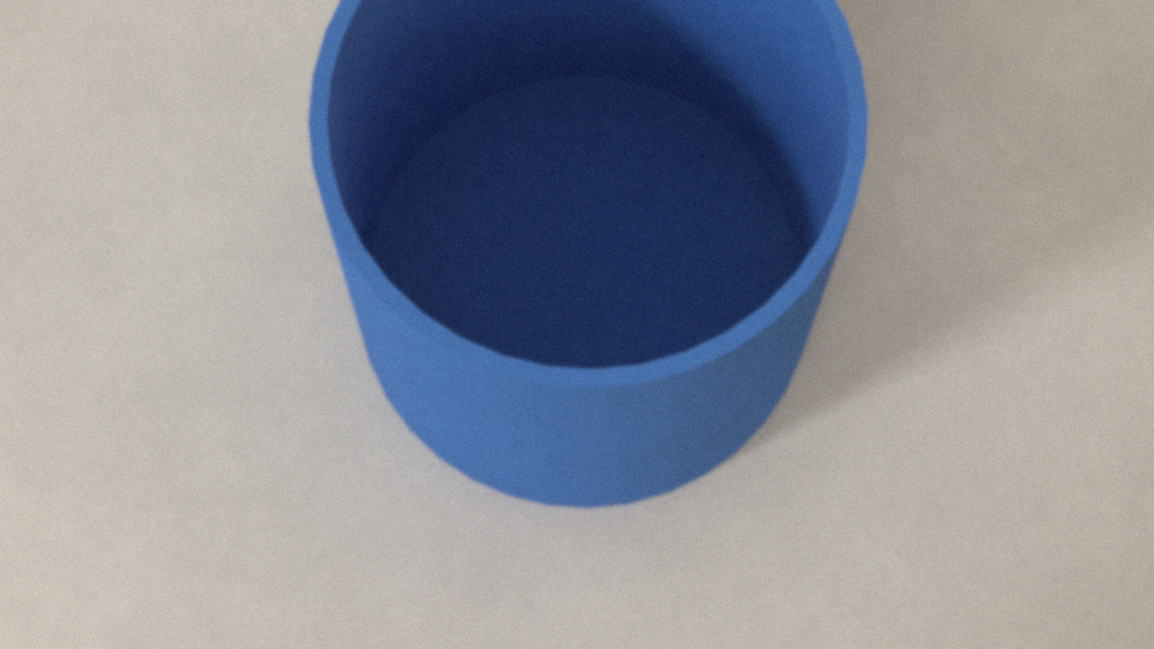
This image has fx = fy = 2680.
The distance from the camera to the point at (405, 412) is 503 millimeters.
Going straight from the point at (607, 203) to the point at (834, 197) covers 90 millimeters.
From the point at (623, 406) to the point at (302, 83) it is 136 millimeters.
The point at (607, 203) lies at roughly 526 millimeters from the camera.
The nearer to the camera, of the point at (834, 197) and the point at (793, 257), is the point at (834, 197).
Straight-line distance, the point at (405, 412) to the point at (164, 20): 100 millimeters.
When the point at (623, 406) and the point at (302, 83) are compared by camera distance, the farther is the point at (302, 83).
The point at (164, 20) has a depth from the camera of 540 millimeters.
